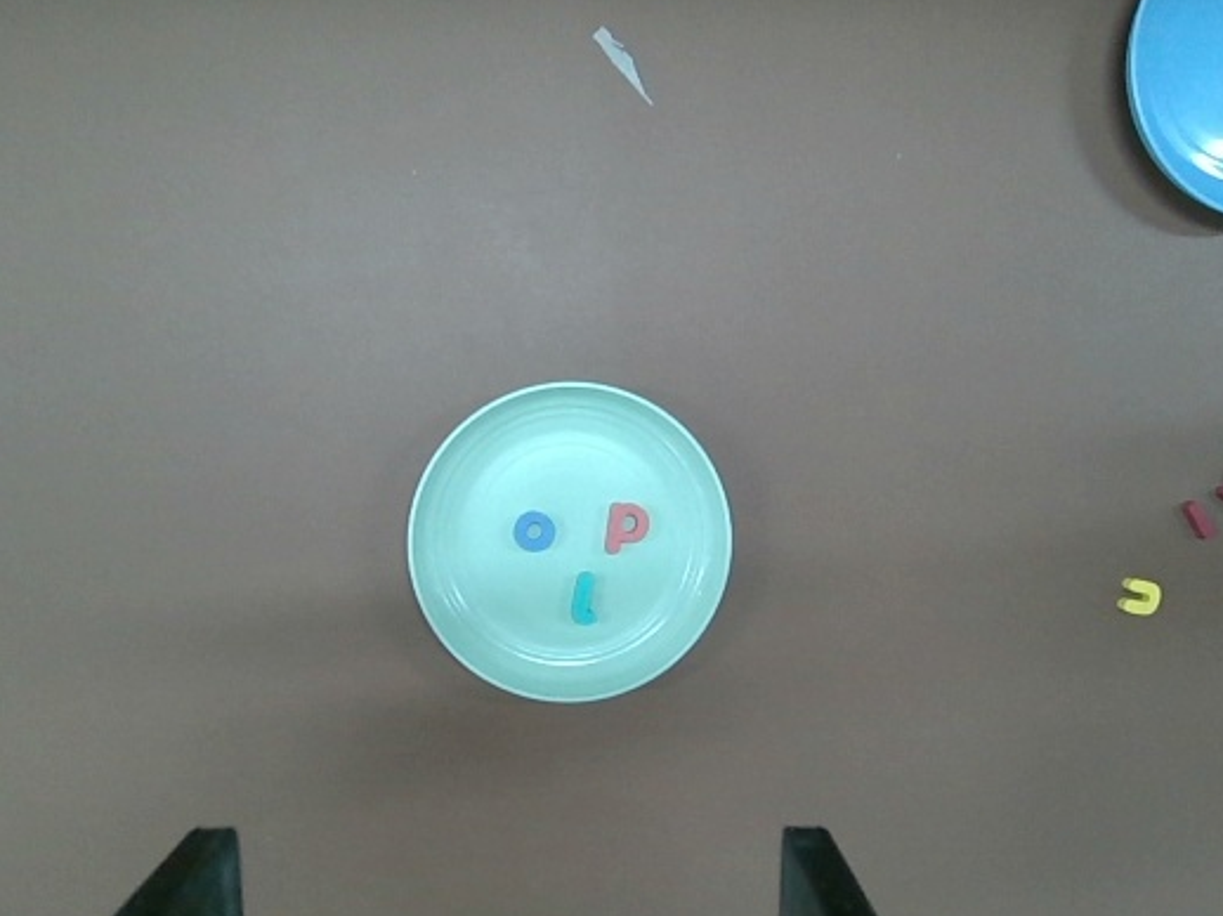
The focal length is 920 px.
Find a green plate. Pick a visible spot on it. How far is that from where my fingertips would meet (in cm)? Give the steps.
Where the fingertips would meet: at (514, 847), depth: about 16.4 cm
Green plate: at (572, 520), depth: about 57.8 cm
Forward = object depth - fingertip depth = 57.8 - 16.4 = 41.4 cm
Right of the fingertips: about 1.1 cm
Down from the fingertips: about -5.0 cm
Straight-line distance = sqrt(forward^2 + right^2 + down^2) = sqrt(41.4^2 + 1.1^2 + (-5.0)^2) = 41.7 cm
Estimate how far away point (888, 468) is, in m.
0.595
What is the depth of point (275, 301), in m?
0.552
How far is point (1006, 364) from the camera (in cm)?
59.4
